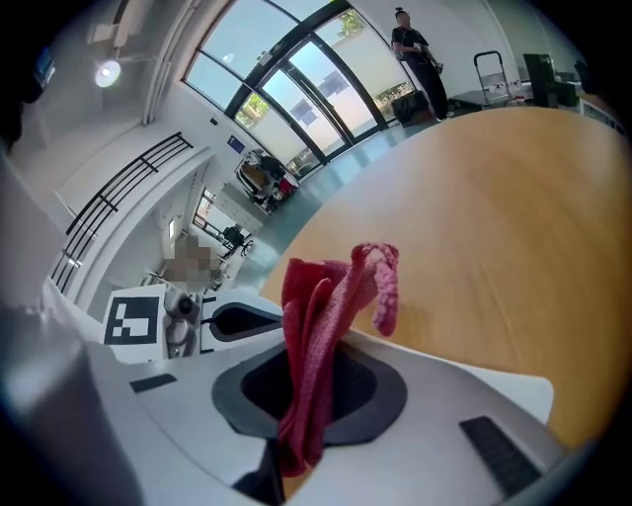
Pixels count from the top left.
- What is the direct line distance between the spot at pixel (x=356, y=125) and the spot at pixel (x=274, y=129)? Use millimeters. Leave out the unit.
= 1772
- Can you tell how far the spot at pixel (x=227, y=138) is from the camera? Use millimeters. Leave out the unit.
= 2645
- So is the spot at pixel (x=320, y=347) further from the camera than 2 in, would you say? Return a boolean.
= true
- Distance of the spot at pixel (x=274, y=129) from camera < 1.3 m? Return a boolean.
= false
